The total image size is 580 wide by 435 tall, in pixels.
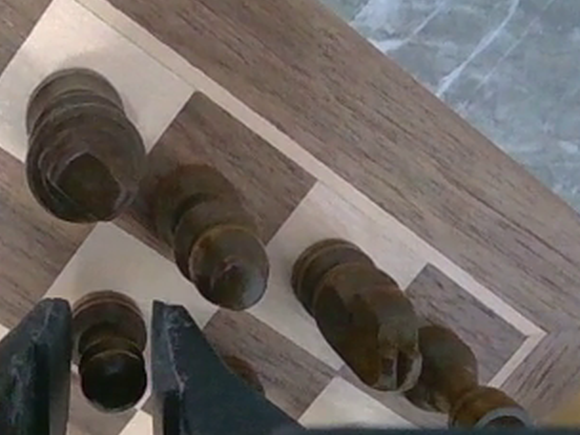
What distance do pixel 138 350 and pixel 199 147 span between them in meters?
0.04

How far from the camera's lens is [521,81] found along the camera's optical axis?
0.20m

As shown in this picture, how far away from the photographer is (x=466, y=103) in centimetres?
19.8

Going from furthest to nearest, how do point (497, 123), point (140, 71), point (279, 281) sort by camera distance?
point (497, 123)
point (279, 281)
point (140, 71)

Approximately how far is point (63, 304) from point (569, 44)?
0.420 feet

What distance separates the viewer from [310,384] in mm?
180

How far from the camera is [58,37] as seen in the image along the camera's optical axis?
0.14 metres

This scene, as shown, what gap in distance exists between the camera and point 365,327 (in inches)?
5.61

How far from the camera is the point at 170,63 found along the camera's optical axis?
151 mm

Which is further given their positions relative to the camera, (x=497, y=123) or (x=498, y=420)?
(x=497, y=123)

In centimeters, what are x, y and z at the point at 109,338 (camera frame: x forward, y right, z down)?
(14.6, -3.3, 2.2)

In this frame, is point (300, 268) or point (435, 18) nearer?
point (300, 268)

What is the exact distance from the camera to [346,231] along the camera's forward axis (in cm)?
17.1

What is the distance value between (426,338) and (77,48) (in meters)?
0.09

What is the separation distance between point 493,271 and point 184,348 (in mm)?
88

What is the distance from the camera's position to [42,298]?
15.7 centimetres

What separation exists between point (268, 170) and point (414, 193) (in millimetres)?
31

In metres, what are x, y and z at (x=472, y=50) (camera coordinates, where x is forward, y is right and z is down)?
(0.194, 0.039, -0.037)

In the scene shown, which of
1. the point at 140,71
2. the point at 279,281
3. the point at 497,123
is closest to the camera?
the point at 140,71

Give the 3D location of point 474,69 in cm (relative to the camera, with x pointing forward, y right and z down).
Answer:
(19.6, 4.0, -3.3)

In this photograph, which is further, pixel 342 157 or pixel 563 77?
pixel 563 77

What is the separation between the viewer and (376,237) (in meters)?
0.17

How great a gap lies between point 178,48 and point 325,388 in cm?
7.9
